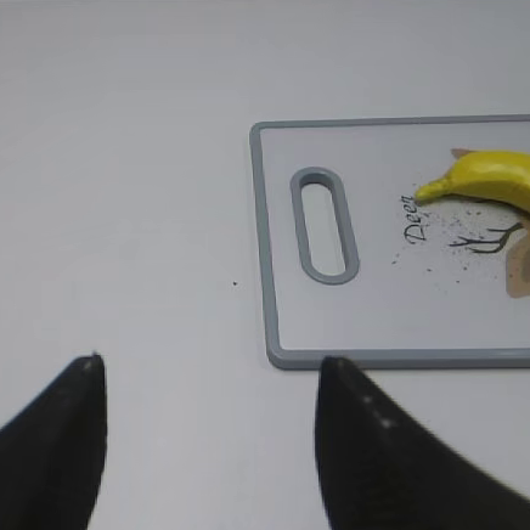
To line up with the grey-rimmed board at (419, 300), the gripper must shift right.
The forward distance from the fingertips along the gripper's pointing direction to the banana is 30.6 cm.
For the fingers to line up with the banana, the hand should shift 22.2 cm right.
The grey-rimmed board appears at a camera distance of 39.3 cm.
